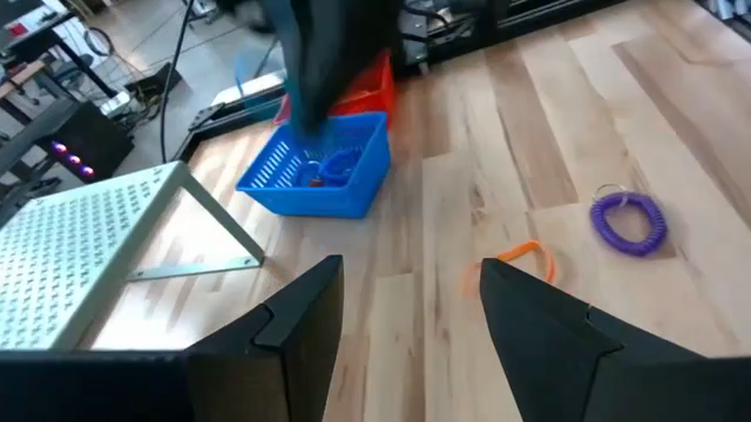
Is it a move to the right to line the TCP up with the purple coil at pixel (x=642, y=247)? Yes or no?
yes

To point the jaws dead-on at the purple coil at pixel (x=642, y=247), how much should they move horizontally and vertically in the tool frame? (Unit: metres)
right 0.169, then down 0.053

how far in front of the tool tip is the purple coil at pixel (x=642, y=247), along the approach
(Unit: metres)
0.137

